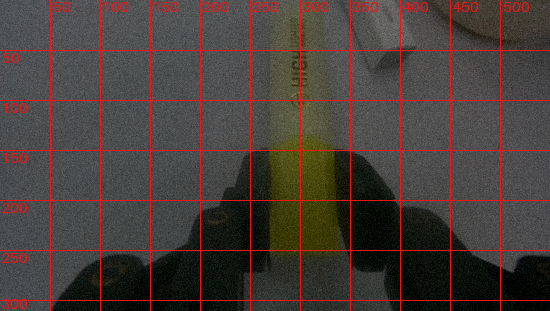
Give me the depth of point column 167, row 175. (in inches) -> Depth: 4.9 inches.
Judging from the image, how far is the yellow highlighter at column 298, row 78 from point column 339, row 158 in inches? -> Somewhere around 1.2 inches.
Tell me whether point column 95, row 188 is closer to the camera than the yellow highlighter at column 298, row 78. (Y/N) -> N
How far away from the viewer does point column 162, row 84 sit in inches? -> It's 5.6 inches away.
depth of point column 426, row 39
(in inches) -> Close to 6.8 inches.
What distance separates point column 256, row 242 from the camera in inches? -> Depth: 2.9 inches.
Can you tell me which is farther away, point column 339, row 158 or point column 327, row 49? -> Point column 327, row 49, it's more distant.
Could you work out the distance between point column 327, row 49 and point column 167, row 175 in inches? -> Around 4.3 inches.
